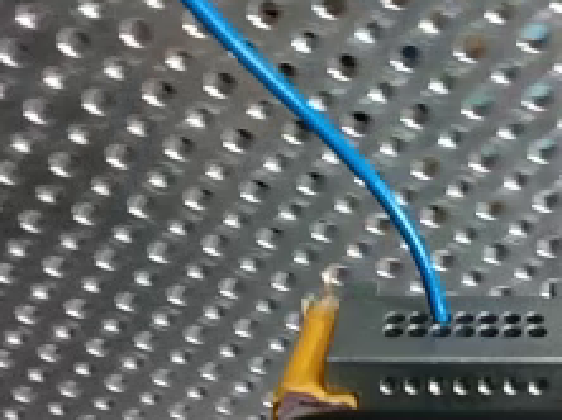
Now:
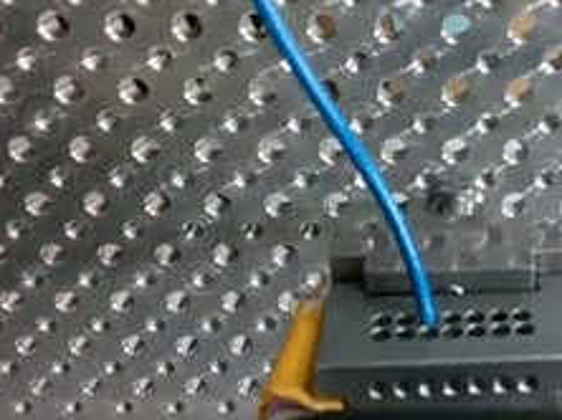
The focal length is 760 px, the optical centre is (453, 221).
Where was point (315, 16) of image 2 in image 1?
hidden
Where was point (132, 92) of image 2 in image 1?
out of view
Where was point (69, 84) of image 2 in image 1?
out of view
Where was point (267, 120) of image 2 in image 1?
out of view
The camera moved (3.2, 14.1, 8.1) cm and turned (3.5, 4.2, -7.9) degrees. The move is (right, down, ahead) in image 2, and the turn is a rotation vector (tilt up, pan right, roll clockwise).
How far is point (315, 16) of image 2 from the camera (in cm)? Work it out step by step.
Same point in image 1: hidden, so can't triangulate
Depth by eye ~ 22.8 cm
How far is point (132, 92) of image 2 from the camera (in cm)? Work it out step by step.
Same point in image 1: out of view, so can't triangulate
Depth by eye ~ 24.2 cm
